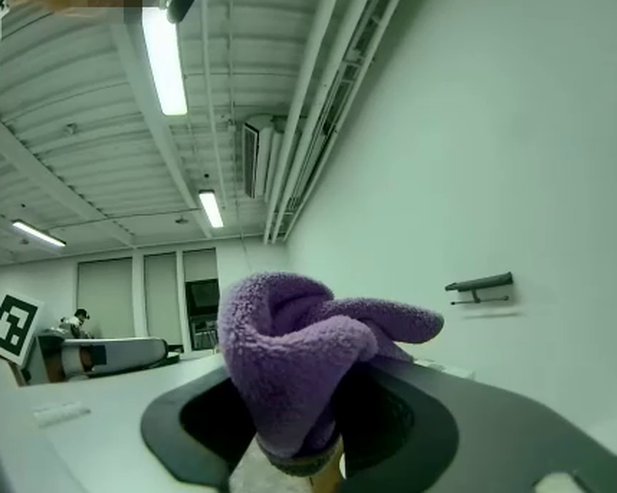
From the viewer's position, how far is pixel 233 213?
3822 mm

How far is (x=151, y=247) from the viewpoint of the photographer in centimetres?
405.9

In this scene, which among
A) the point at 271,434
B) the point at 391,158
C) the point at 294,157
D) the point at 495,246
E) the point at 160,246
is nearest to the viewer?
the point at 271,434

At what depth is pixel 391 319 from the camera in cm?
9.8

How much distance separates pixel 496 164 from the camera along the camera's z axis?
68.7 cm

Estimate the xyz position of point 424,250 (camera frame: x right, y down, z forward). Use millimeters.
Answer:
(661, 25, 1155)

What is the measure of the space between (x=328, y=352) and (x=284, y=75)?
210.9 centimetres

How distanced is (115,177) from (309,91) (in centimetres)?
251.8

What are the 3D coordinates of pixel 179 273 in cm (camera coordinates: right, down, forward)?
(-270.2, 57.7, 413.9)

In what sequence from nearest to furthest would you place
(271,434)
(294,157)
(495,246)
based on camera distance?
(271,434) → (495,246) → (294,157)

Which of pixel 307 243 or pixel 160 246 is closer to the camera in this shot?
pixel 307 243

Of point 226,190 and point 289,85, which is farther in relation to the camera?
point 226,190

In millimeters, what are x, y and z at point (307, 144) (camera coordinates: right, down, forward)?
(-12, -959, 1931)

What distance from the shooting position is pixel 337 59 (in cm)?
113.7

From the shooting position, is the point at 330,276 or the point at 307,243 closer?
the point at 330,276

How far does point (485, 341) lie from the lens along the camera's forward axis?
802 mm

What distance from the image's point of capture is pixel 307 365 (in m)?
0.066

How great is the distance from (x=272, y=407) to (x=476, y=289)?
1062 mm

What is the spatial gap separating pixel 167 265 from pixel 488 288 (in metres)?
5.061

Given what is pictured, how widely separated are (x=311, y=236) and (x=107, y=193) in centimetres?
298.6

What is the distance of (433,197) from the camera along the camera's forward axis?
1045 millimetres

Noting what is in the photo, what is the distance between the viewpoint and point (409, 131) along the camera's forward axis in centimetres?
112.1

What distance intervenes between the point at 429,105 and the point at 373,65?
65.3cm
